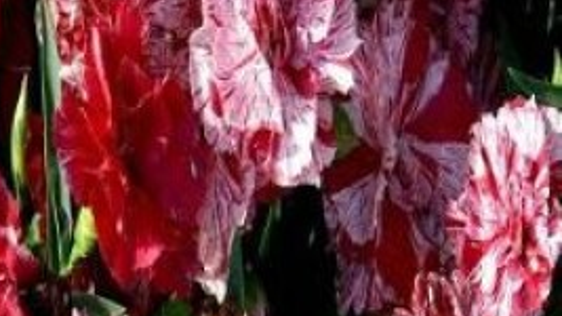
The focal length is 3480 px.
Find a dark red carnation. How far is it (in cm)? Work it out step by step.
Position in the image: (133, 159)
Edges: (118, 3), (163, 291)
Size in pixels = sqrt((163 - 118)^2 + (291 - 3)^2) = 291 px
Real size: about 5.9 cm
Depth = focal length * real size / size in pixels = 3480 * 5.9 / 291 = 70.6 cm
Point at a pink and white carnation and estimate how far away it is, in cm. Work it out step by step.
Position in the image: (396, 161)
Edges: (375, 308), (417, 9)
Size in pixels = sqrt((417 - 375)^2 + (308 - 9)^2) = 302 px
Real size: about 6.5 cm
Depth = focal length * real size / size in pixels = 3480 * 6.5 / 302 = 74.9 cm
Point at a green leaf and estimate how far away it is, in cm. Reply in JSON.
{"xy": [49, 148], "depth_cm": 73.2}
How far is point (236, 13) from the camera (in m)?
0.704
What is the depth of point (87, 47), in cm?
71.7
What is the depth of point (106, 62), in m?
0.707
